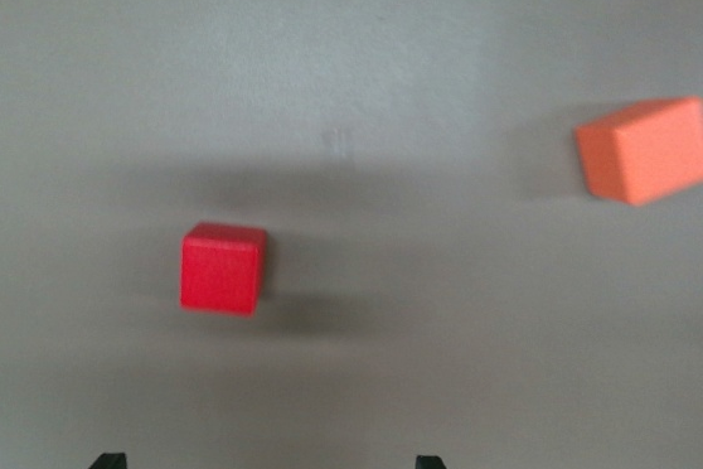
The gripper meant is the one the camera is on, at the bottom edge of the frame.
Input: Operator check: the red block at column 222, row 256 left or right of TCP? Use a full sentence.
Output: To grasp the red block at column 222, row 256, the jaws have to slide left.
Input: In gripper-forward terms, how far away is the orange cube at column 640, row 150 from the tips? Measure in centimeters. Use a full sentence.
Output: The along-axis distance from the fingertips to the orange cube at column 640, row 150 works out to 13.6 cm.
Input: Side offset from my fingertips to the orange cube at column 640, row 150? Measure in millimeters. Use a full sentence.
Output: The horizontal offset in the image from the tool tip to the orange cube at column 640, row 150 is 210 mm to the right.
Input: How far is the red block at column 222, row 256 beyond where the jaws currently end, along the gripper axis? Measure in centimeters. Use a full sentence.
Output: Looking down the gripper's axis, the fingertips are behind the red block at column 222, row 256 by 15.6 cm.
